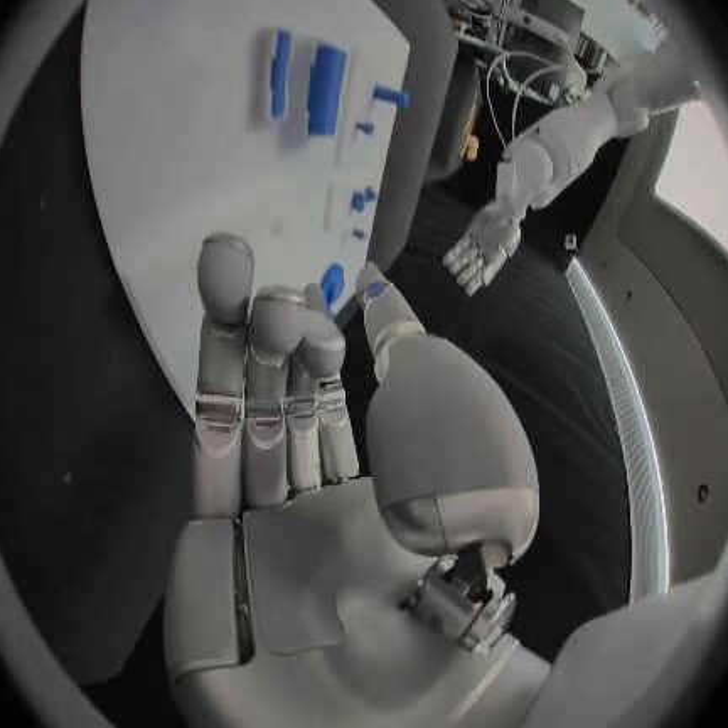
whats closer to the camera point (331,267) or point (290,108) Point (290,108).
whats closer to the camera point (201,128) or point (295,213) Point (201,128).
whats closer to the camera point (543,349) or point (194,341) Point (194,341).
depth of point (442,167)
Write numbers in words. One hundred twenty-two centimetres.
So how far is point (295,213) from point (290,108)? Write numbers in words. Eight centimetres.
